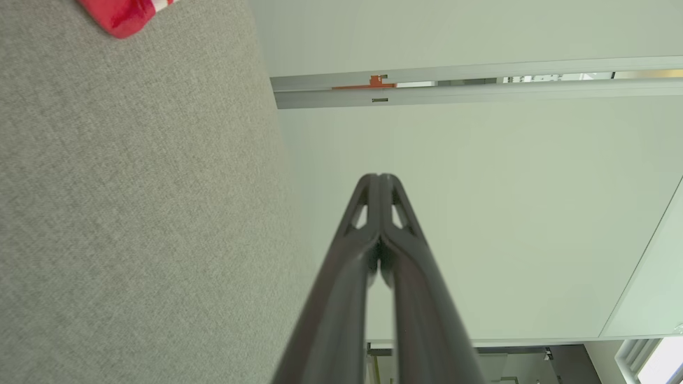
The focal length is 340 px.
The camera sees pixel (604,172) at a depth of 74.8 cm.
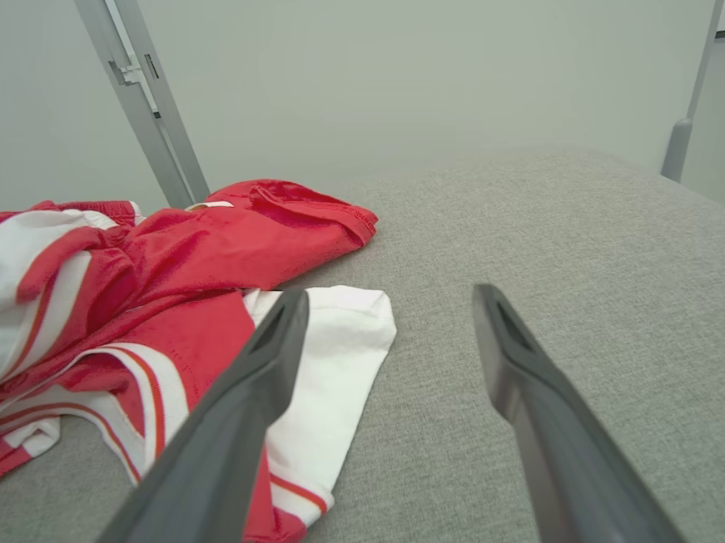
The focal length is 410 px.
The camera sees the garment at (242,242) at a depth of 27.2 cm.
